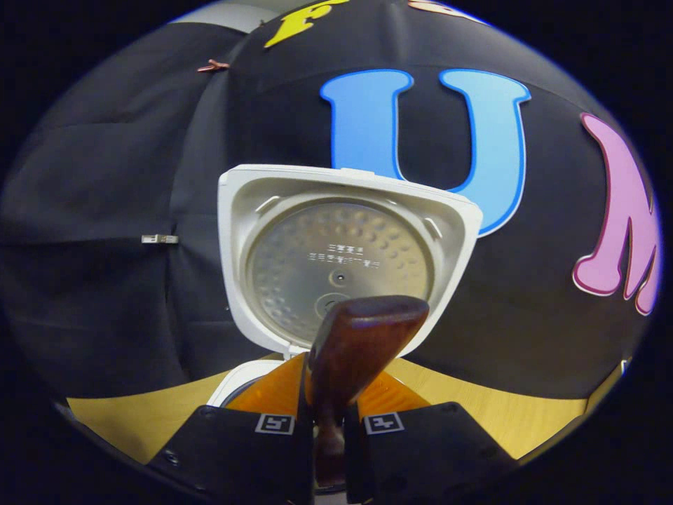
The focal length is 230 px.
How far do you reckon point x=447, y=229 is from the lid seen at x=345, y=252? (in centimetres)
~9.5 centimeters

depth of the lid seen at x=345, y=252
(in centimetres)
~19.4 centimeters

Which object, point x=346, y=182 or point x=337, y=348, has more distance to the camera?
point x=346, y=182

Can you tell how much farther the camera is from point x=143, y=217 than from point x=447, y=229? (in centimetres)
~14.3 centimeters

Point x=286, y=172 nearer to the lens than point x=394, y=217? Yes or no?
yes

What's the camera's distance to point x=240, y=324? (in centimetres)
~20.9 centimeters

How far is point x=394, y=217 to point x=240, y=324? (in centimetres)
~19.1 centimeters

